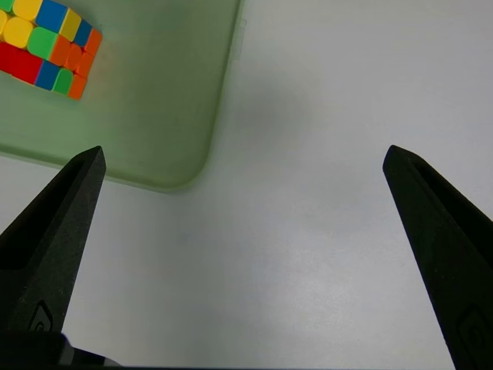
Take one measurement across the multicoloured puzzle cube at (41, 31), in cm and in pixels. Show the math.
Actual size ≈ 5.4 cm
Edges: (21, 80), (54, 1)
Apparent size = √((54 − 21)² + (80 − 1)²) = 86 px
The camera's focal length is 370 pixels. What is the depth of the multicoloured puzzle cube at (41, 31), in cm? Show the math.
Depth = focal length × actual size / apparent size = 370 × 5.4 / 86 = 23.2 cm
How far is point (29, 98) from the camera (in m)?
0.295
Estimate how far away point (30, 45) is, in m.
0.234
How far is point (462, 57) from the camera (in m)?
0.255
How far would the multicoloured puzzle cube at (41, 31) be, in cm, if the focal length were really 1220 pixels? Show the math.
Depth = focal length × actual size / apparent size = 1220 × 5.4 / 86 = 76.6 cm
